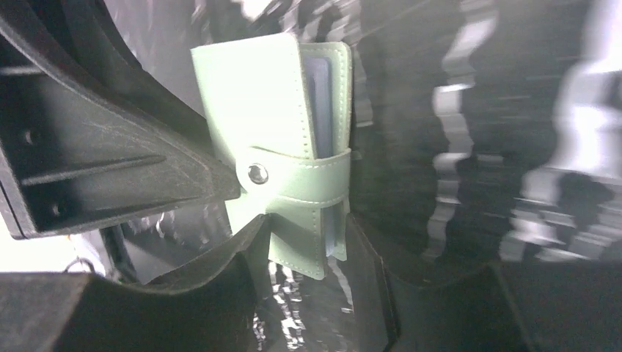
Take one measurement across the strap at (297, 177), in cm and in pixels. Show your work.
True size ~ 5.0 cm
Edges: (237, 177), (348, 178)
Size in the image = sqrt((348 - 237)**2 + (178 - 177)**2) = 111 px
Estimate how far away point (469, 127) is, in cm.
10.9
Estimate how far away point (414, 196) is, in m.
0.132
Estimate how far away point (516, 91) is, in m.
0.097
